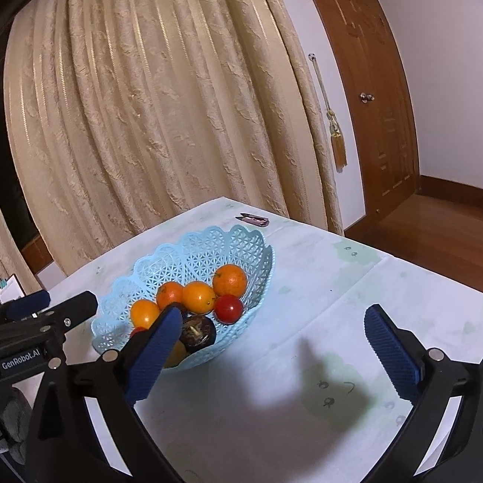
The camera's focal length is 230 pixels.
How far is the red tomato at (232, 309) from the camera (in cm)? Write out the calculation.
Actual span ≈ 2.8 cm
Edge pixels: (214, 309), (243, 309)
Span in pixels = 243 - 214 = 29 px
Distance = focal length · actual span / span in pixels = 230 · 2.8 / 29 = 22.2 cm
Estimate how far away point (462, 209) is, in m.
1.488
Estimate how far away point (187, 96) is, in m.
0.659
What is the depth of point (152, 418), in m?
0.133
